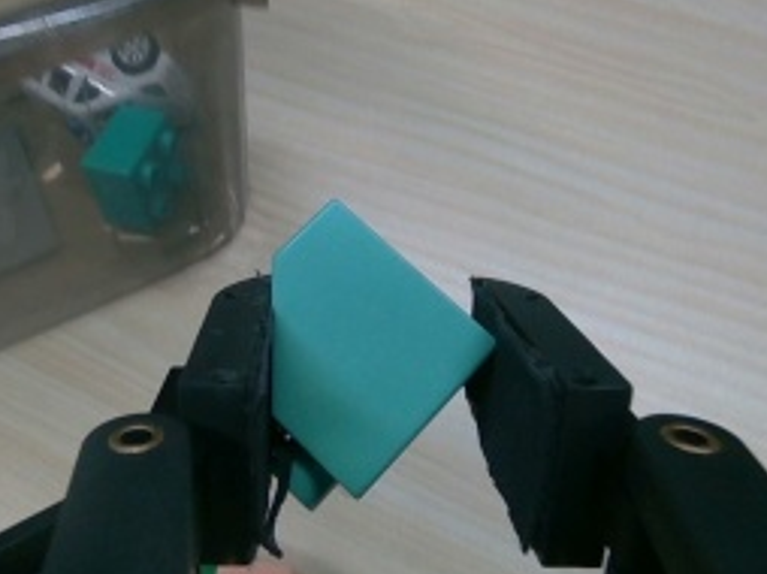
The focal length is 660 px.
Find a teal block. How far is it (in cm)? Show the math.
Pixel: (366, 345)
Endpoints: (272, 282), (427, 421)
Span in the image = √((427 - 272)² + (421 - 282)²) = 208 px
Actual span ≈ 2.9 cm
Depth = focal length × actual span / span in the image = 660 × 2.9 / 208 = 9.2 cm
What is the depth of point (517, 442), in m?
0.081
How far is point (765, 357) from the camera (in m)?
0.223
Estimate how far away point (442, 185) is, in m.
0.260
